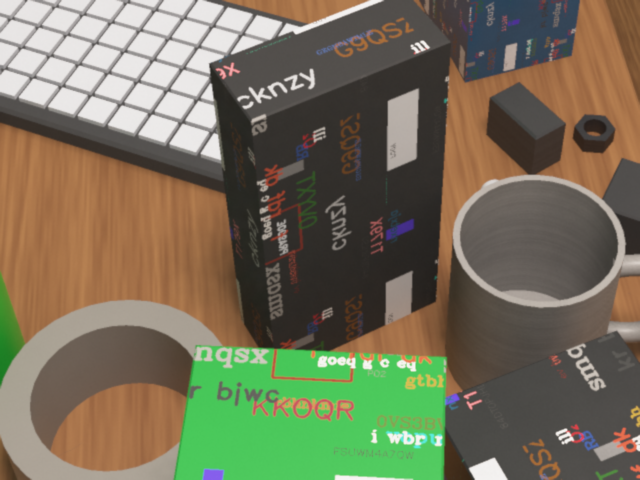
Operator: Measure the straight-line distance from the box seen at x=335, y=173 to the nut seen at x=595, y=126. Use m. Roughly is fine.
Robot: About 0.23 metres.
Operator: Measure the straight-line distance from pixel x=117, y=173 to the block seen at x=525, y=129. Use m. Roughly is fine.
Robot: About 0.22 metres.
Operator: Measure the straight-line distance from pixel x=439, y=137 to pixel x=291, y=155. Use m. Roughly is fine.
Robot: About 0.08 metres.
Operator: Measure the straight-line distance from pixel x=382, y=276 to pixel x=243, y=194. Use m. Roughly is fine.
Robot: About 0.10 metres.
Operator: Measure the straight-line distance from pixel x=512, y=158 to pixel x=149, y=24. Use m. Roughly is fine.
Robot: About 0.23 metres.
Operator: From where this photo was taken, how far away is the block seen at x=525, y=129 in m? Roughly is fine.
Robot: About 0.73 metres.
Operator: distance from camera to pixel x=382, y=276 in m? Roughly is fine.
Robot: About 0.65 metres.
